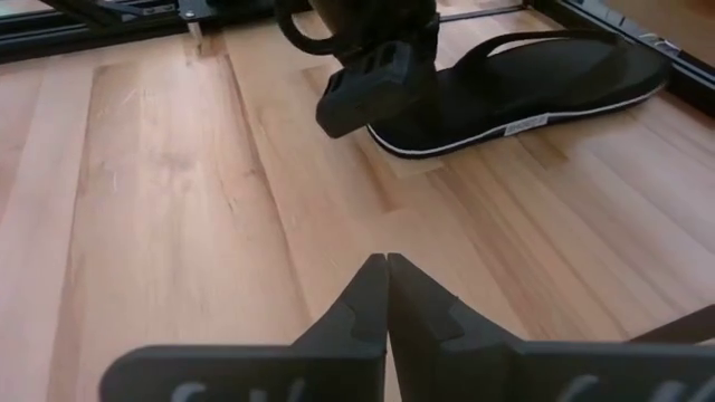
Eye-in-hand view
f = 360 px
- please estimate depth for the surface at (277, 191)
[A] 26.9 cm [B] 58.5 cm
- A
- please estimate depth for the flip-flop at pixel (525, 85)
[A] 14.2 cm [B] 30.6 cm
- B
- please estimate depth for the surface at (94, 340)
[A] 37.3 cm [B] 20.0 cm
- B
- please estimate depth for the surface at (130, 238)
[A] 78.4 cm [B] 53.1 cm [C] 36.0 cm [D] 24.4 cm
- D
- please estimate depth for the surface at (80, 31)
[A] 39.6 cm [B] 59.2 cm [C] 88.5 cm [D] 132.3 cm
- A
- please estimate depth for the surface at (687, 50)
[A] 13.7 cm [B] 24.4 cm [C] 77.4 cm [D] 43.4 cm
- A
